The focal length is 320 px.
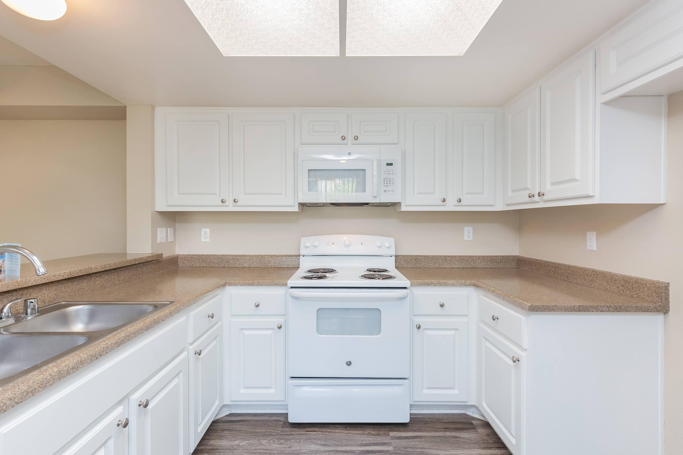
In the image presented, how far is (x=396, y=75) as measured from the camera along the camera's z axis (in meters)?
1.87

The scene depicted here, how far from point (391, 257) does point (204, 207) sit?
59.8 inches

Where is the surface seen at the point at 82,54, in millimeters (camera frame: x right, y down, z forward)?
(-1339, -895, 1661)

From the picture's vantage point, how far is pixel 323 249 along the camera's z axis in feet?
8.57

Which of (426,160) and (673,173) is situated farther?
(426,160)

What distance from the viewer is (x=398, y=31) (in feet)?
5.19

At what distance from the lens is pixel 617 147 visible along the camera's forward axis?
4.91 ft

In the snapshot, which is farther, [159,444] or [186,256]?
[186,256]

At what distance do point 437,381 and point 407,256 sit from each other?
0.95 metres

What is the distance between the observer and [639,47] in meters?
1.31

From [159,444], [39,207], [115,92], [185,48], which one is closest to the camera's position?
[159,444]

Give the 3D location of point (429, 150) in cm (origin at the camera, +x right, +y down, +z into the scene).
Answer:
(65, -58, 241)

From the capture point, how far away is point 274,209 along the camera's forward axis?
2.46 metres

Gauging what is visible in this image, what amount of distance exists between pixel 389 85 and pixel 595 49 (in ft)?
3.34

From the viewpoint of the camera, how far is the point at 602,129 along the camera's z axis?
1495 mm

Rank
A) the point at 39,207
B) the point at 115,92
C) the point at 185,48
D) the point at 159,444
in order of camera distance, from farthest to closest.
the point at 39,207
the point at 115,92
the point at 185,48
the point at 159,444

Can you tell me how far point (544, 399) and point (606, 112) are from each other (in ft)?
4.48

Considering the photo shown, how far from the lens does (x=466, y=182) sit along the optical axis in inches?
95.8

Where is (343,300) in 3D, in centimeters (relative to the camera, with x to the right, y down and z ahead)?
(1, 45, 201)

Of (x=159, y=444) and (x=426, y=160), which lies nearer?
(x=159, y=444)

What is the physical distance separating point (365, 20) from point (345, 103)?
0.85m

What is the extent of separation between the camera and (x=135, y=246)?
94.7 inches

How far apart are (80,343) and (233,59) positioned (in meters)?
1.43
